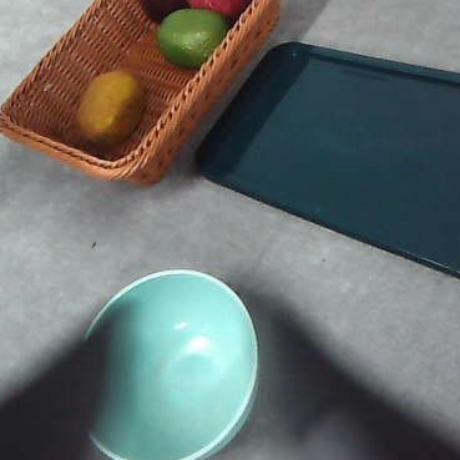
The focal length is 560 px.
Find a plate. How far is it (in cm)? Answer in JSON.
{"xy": [393, 156], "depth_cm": 42.8}
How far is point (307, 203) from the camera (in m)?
0.429
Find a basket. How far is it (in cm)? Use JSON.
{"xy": [142, 44], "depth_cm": 60.7}
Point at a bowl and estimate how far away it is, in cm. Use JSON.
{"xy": [173, 370], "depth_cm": 38.8}
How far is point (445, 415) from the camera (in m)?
0.324
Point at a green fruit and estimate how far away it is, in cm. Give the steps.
Position in the image: (190, 36)
Edge pixels: (168, 60), (209, 10)
Size in the image = √((209 - 168)² + (60 - 10)²) = 65 px
Actual size ≈ 6.0 cm
Depth = focal length × actual size / size in the image = 560 × 6.0 / 65 = 51.7 cm
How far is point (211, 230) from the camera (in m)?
0.452
